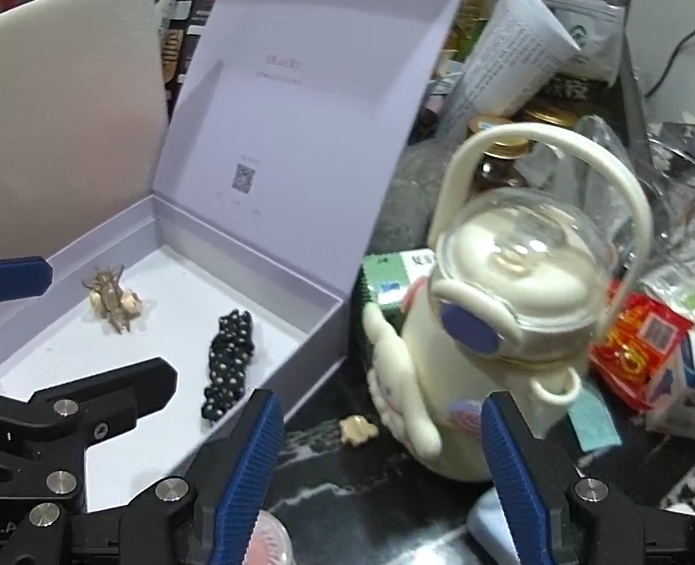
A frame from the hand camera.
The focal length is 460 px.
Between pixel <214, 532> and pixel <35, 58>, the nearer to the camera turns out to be pixel <214, 532>.
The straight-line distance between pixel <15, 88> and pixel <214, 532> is 36 centimeters.
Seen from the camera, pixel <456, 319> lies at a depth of 17 centimeters.
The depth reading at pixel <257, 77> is 31 centimeters.
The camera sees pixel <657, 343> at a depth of 29 centimeters.
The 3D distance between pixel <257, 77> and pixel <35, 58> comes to 18 centimeters.
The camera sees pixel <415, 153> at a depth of 30 centimeters.
